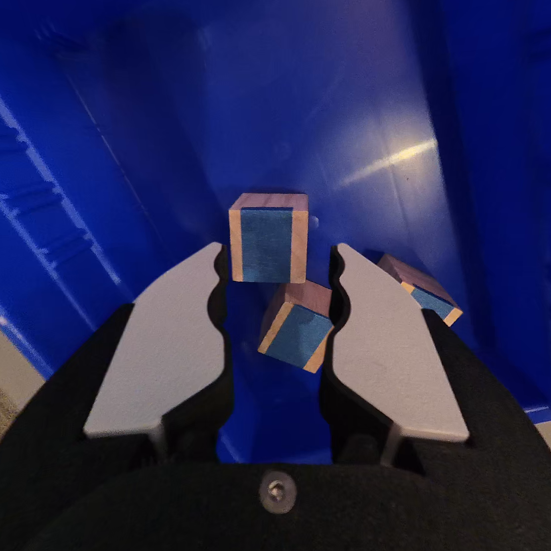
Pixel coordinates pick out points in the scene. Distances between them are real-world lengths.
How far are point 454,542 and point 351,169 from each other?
0.544 feet

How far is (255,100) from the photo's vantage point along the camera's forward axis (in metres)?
0.167

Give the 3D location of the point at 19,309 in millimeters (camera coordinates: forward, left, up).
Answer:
(118, 92, -12)

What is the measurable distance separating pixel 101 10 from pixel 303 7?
0.092m

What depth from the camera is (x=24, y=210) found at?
128 millimetres

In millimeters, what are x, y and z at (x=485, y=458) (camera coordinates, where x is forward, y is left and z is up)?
(58, -38, -33)

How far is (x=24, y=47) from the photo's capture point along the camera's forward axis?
146mm

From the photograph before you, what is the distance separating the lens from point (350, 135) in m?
0.171

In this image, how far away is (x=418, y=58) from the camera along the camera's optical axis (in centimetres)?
15.3

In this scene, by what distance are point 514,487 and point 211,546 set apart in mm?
50

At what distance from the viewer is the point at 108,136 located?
0.179 meters

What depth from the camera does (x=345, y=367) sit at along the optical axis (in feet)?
0.246

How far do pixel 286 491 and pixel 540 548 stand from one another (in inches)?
1.49

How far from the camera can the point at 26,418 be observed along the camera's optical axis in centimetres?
6.4

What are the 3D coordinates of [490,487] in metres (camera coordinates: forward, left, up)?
(0.054, -0.036, -0.035)

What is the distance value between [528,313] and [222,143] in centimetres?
19.0

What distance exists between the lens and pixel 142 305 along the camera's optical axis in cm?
9.3
